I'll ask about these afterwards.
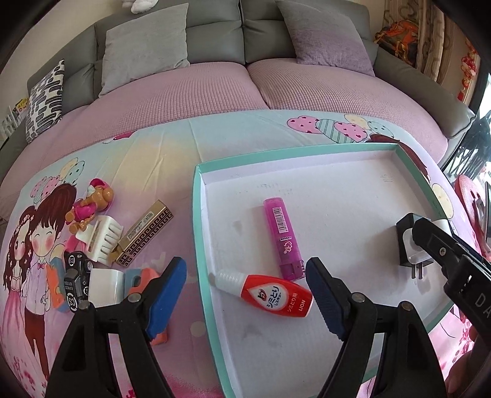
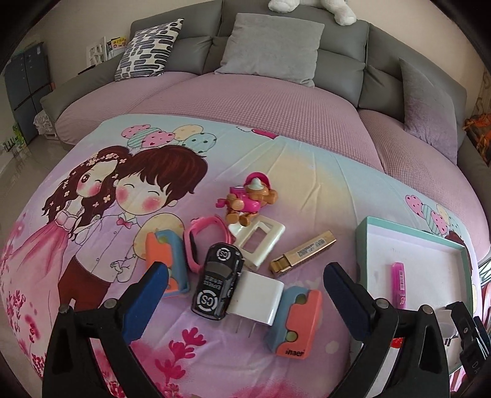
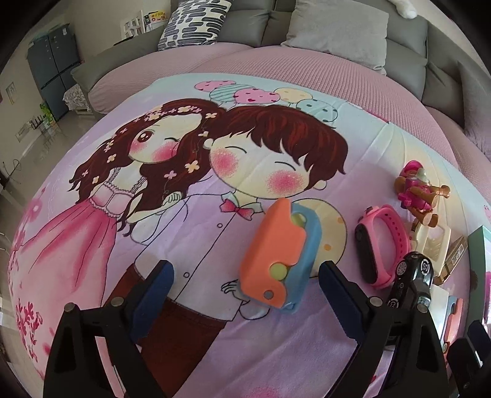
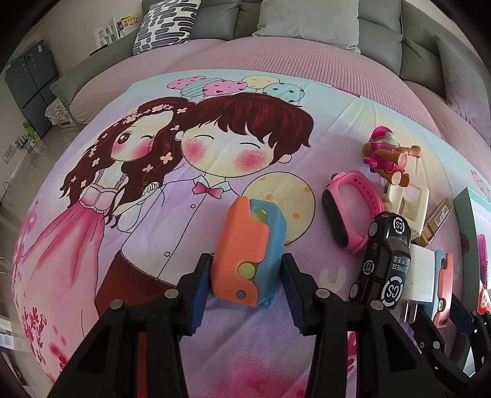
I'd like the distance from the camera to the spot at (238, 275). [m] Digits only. 0.100
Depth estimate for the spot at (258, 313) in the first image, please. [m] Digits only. 0.138
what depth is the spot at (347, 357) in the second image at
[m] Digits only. 0.130
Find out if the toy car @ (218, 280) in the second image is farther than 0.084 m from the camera yes
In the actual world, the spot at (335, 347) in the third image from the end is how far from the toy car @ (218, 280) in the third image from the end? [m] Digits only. 0.142
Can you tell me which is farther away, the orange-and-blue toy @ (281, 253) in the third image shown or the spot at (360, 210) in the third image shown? spot at (360, 210) in the third image shown
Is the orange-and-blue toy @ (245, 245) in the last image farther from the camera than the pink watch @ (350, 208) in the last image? no
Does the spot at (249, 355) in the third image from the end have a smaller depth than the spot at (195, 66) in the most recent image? yes
